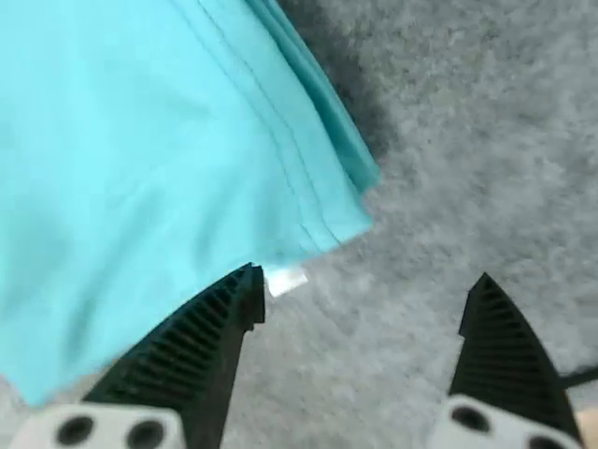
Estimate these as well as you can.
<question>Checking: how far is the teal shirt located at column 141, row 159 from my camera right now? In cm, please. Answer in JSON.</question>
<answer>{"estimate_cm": 15.4}</answer>
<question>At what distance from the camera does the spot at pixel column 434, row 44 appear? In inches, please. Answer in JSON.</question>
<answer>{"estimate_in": 5.0}</answer>
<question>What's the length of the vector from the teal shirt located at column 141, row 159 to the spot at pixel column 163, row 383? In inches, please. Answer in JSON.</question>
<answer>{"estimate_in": 3.6}</answer>
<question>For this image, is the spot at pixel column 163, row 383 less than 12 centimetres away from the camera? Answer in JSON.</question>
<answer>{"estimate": true}</answer>
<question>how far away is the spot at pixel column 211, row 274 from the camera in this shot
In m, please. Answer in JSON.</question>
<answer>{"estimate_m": 0.166}</answer>
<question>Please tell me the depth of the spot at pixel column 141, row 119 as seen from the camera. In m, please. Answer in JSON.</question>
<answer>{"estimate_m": 0.149}</answer>
